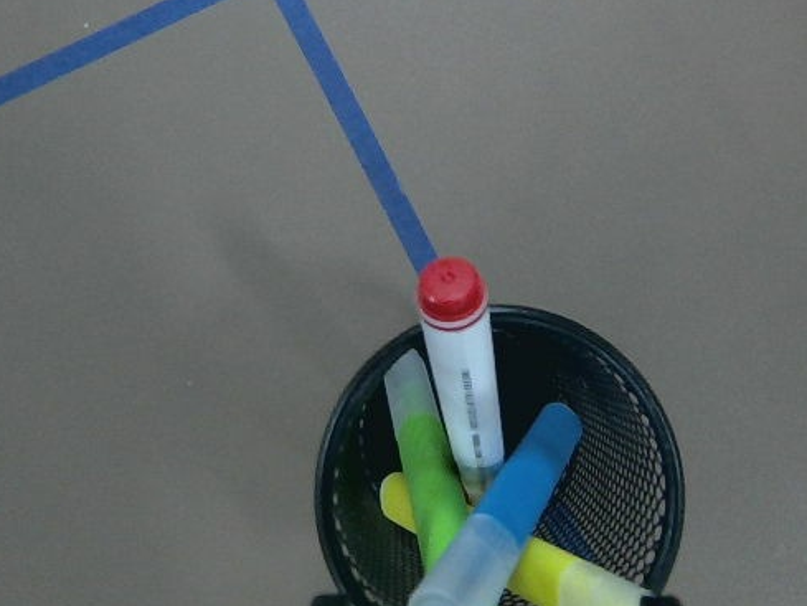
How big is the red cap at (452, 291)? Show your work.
Real size ≈ 1.5 cm
Endpoints: (452, 258), (452, 327)
Size in the image = 327 - 258 = 69 px
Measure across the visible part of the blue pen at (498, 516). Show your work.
Real size ≈ 1.4 cm
Endpoints: (480, 504), (527, 537)
Size in the image = √((527 - 480)² + (537 - 504)²) = 57 px
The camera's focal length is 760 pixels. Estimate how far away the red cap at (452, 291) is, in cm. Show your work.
Depth = focal length · real size / size in the image = 760 · 1.5 / 69 = 16.5 cm
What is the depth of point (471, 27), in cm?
30.0
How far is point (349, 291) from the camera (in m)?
0.284
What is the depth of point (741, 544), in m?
0.279
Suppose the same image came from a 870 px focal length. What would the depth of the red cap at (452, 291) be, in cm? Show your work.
Depth = focal length · real size / size in the image = 870 · 1.5 / 69 = 18.9 cm
